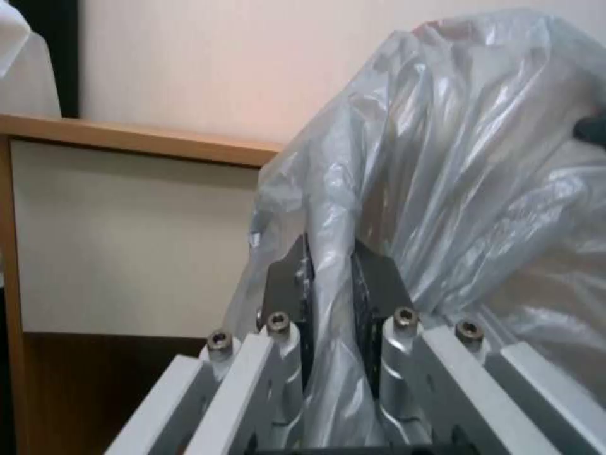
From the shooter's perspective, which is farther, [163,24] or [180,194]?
[163,24]

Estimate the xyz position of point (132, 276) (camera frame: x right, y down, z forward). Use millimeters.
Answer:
(-181, 36, 326)

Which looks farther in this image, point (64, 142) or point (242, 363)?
point (64, 142)

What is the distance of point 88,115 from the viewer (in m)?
0.582

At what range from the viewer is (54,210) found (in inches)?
11.90

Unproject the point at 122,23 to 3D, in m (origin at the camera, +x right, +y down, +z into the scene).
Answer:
(-0.333, -0.288, 0.560)

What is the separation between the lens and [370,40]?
2.097 feet

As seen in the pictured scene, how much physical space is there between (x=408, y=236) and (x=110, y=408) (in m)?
0.581

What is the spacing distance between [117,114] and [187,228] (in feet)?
1.294

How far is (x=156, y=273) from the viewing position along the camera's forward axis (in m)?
0.329

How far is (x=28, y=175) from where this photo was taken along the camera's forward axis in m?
0.293

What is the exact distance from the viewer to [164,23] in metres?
0.571

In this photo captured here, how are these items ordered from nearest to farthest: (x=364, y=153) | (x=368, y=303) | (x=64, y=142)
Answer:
(x=368, y=303) → (x=364, y=153) → (x=64, y=142)

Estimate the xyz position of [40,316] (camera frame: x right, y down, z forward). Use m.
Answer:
(-0.276, 0.067, 0.319)

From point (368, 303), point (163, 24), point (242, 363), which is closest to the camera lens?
point (242, 363)

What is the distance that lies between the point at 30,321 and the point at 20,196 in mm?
99

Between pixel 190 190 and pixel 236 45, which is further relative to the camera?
pixel 236 45

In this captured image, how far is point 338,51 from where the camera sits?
63.3cm

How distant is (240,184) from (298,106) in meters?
0.359

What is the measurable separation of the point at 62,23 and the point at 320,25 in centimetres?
46.1

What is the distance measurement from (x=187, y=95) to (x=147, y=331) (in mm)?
394

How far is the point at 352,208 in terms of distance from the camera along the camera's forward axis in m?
0.127

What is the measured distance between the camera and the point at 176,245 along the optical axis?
1.073 ft
